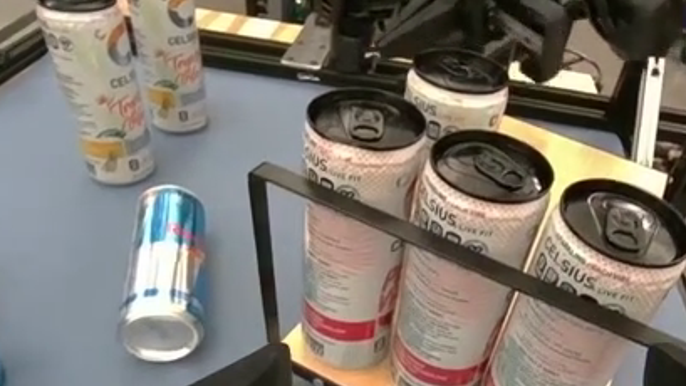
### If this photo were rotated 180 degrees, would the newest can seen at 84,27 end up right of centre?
Yes.

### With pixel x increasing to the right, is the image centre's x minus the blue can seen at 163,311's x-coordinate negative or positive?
Positive.

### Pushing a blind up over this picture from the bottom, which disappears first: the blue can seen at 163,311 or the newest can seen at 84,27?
The blue can.

